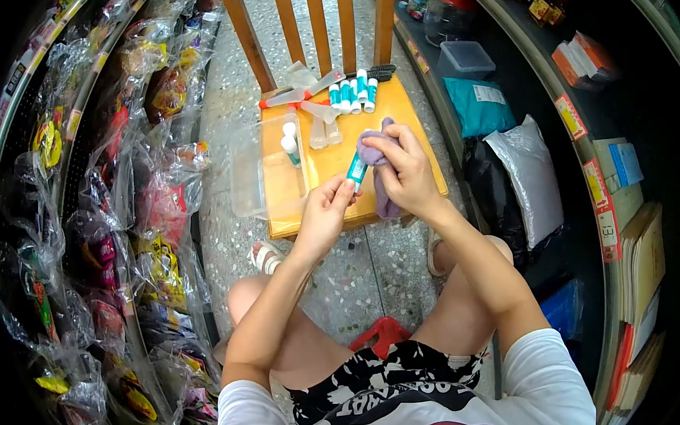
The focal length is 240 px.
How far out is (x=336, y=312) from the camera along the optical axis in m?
0.816

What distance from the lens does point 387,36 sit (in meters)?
0.454

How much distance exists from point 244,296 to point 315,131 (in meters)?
0.354

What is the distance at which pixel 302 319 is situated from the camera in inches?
16.26

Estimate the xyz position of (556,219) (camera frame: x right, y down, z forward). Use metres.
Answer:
(0.651, 0.027, 0.518)

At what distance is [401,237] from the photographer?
852mm

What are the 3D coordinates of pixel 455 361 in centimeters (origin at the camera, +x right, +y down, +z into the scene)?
(22.3, 29.8, 37.5)

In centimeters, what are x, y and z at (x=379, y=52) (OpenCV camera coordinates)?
(9.2, -39.7, 50.3)

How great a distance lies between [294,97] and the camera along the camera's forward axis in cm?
50.1

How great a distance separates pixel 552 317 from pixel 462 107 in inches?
32.52

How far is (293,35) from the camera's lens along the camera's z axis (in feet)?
1.308

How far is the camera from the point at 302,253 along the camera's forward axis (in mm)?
307

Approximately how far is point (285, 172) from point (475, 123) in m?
0.653

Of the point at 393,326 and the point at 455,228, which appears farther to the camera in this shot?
the point at 393,326

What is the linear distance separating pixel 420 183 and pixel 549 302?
28.53 inches

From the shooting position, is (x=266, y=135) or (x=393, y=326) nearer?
(x=266, y=135)

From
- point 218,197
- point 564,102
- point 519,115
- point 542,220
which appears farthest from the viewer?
point 218,197

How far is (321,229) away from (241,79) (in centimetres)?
114.2

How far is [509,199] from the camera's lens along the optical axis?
0.553 meters

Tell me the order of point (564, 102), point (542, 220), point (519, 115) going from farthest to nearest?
point (519, 115) → point (542, 220) → point (564, 102)

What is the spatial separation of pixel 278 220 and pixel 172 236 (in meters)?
0.522

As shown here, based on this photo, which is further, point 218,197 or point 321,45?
point 218,197

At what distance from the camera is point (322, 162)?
484 mm
